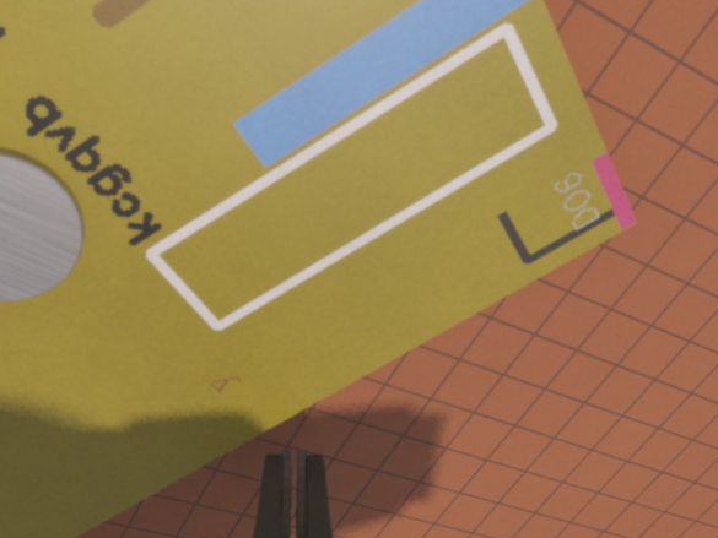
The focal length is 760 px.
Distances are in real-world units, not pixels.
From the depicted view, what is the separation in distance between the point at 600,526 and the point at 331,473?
2.58 inches

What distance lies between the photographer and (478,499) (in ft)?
0.519

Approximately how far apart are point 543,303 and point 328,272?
43 millimetres

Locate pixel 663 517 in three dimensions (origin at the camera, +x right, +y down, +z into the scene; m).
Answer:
(0.067, 0.055, 0.173)

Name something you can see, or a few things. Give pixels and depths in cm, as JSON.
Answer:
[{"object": "book", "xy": [206, 204], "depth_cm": 10.0}]

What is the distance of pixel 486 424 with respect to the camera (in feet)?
0.481

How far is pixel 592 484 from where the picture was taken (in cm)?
16.2

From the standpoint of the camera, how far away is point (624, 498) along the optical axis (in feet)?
0.547

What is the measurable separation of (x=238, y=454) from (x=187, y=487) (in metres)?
0.012

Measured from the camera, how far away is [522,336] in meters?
0.136

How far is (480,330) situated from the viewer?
133 millimetres

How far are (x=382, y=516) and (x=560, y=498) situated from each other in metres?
0.038

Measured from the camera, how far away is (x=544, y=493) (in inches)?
6.33

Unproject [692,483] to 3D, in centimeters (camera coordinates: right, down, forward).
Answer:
(7.2, 4.6, 16.8)

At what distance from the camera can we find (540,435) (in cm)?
15.1
